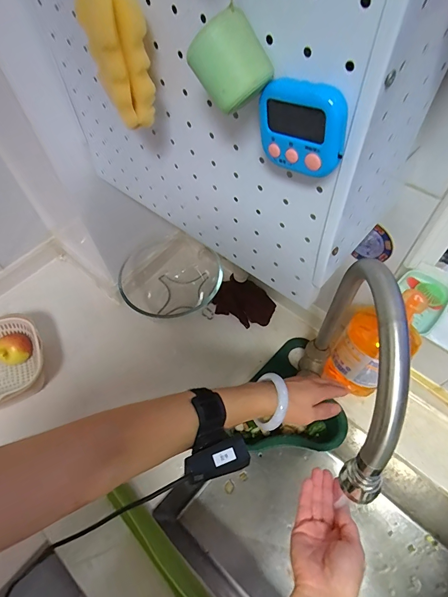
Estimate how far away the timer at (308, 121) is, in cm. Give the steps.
Edges: (302, 80), (302, 174)
Actual size ≈ 6.5 cm
Apparent size = 174 − 80 = 94 px
Focal length ≈ 340 px
Distance from the camera = focal length × actual size / apparent size = 340 × 6.5 / 94 = 23.5 cm
